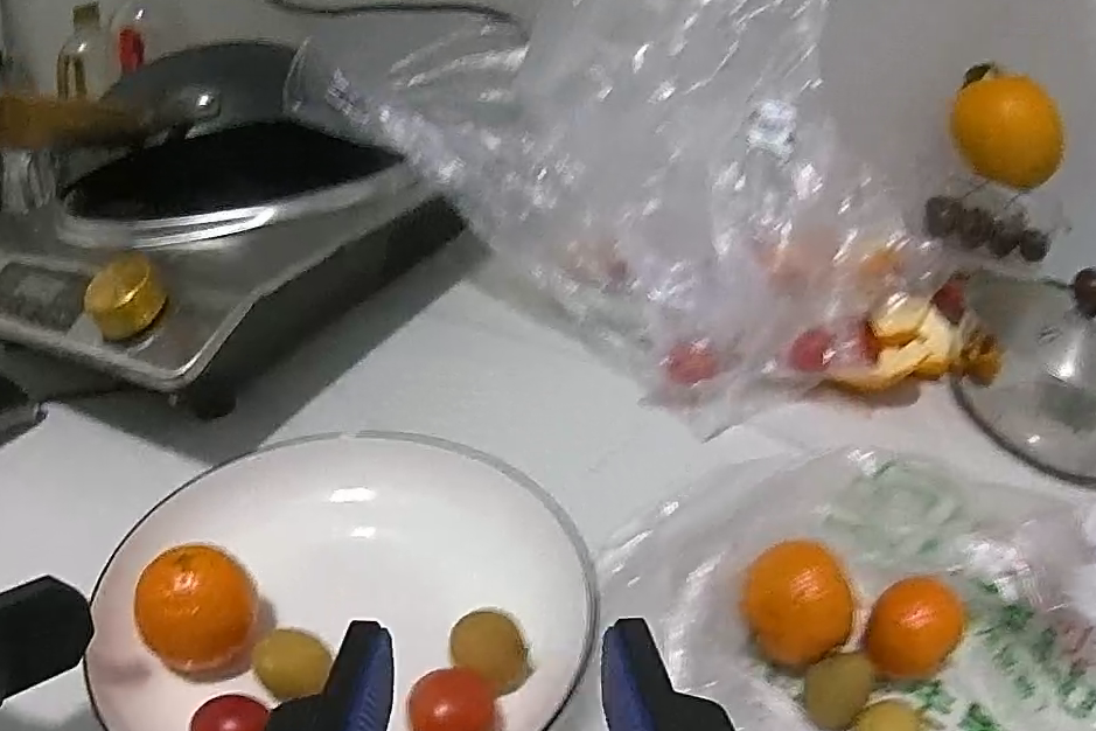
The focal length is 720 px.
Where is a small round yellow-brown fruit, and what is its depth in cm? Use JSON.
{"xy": [483, 642], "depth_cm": 22.0}
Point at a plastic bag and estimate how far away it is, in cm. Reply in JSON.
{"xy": [653, 157], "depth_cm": 34.9}
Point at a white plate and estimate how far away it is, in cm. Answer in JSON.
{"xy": [405, 531], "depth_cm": 28.7}
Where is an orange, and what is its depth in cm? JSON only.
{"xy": [795, 600], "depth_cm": 22.0}
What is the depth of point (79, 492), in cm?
32.0
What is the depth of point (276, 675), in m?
0.208
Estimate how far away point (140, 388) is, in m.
0.395
